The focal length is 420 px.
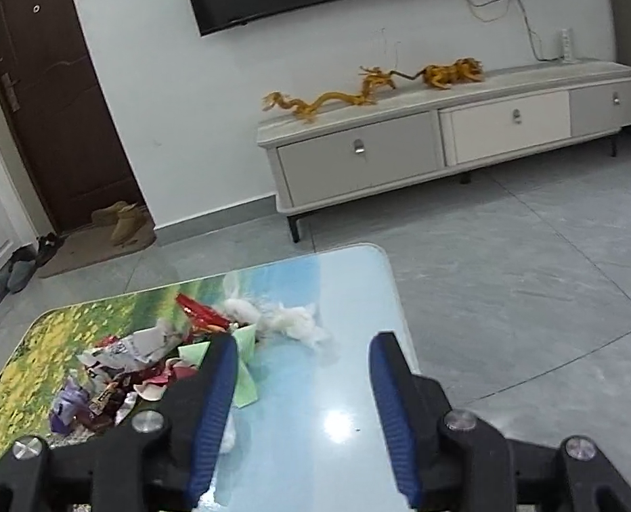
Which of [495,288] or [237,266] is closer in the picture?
[495,288]

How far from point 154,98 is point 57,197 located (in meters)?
1.276

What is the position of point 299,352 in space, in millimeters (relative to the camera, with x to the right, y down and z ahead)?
(-15, 96, 406)

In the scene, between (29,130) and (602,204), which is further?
(29,130)

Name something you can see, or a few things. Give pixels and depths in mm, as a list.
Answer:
- TV cabinet (453, 131): 1389 mm

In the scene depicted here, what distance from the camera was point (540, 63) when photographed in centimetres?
153.0

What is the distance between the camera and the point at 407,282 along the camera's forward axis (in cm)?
119.4

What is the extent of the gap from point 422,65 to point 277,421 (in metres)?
1.548

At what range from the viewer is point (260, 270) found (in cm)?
55.1

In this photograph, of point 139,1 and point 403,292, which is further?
point 139,1

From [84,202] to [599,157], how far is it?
281.6 centimetres

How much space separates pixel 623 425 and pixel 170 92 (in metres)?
1.767

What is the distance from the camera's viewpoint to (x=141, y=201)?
227.7 centimetres

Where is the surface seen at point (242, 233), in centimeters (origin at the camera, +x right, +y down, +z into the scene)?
(-30.3, -9.5, 171.6)

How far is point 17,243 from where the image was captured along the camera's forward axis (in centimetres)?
210.4

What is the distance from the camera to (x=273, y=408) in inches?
13.86

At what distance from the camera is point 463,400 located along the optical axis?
0.807m

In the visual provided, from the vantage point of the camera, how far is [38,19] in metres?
1.681
